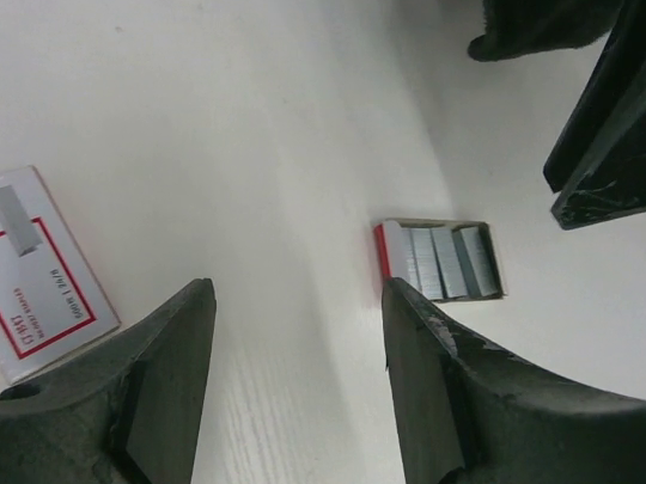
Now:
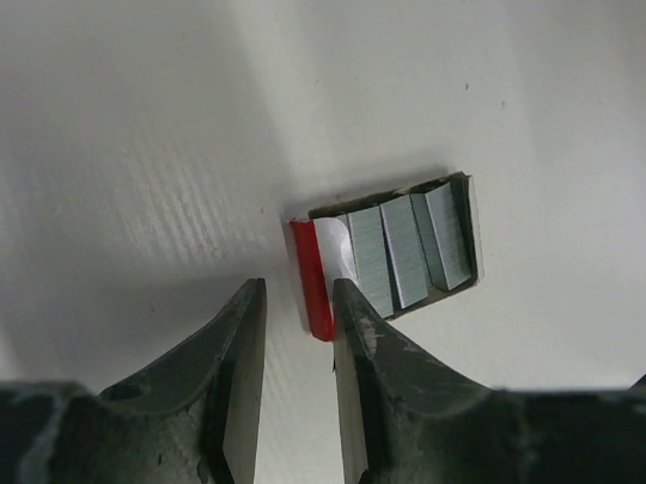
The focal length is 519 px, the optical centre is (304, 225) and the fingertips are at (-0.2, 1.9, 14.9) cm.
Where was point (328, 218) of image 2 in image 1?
[399, 225]
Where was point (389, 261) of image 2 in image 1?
[438, 264]
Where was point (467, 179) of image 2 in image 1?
[488, 228]
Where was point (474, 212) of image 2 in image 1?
[496, 250]
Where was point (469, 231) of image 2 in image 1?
[494, 261]
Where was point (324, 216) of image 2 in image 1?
[397, 223]
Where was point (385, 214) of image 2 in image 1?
[434, 234]
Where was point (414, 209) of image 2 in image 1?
[453, 236]
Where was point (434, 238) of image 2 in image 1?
[469, 258]
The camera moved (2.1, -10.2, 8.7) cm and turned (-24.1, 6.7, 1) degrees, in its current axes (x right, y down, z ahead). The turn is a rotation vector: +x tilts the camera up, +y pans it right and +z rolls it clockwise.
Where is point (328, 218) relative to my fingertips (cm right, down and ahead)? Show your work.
Match in image 1: (399, 225)
Lens distortion: small
With the camera's turn undone = (399, 225) rotated by (24.1, -6.7, -1) degrees = (340, -7)
Shift in y = -7 - 218 = -225 px
Pixels from centre = -7 - 225 = -232 px
Depth = (focal length * move down - pixels from centre * move ahead) / shift = (519 * (-10.2) - (-232) * 8.7) / (-225) = (-5293.8 - (-2018.4)) / (-225) = -3275.4 / (-225) = 14.6 cm
Right of the camera = (x - centre x) * depth / focal length = (328 - 304) * 14.6 / 519 = 0.7 cm
Down from the camera = (y - centre y) * depth / focal length = (218 - 225) * 14.6 / 519 = -0.2 cm
From the fingertips = (right, down, depth) - fingertips = (0.7, -0.2, 14.6) - (-0.2, 1.9, 14.9) = (0.9, -2.1, -0.3) cm
Between the fingers? maybe
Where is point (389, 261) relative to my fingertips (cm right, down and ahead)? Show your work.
Match in image 1: (438, 264)
Lens distortion: small
With the camera's turn undone = (438, 264) rotated by (24.1, -6.7, -1) degrees = (379, 38)
Shift in y = 38 - 261 = -223 px
Pixels from centre = 38 - 225 = -187 px
Depth = (focal length * move down - pixels from centre * move ahead) / shift = (519 * (-10.2) - (-187) * 8.7) / (-223) = (-5293.8 - (-1626.9)) / (-223) = -3666.9 / (-223) = 16.4 cm
Right of the camera = (x - centre x) * depth / focal length = (389 - 304) * 16.4 / 519 = 2.7 cm
Down from the camera = (y - centre y) * depth / focal length = (261 - 225) * 16.4 / 519 = 1.1 cm
From the fingertips = (right, down, depth) - fingertips = (2.7, 1.1, 16.4) - (-0.2, 1.9, 14.9) = (2.9, -0.8, 1.5) cm
Between the fingers? maybe
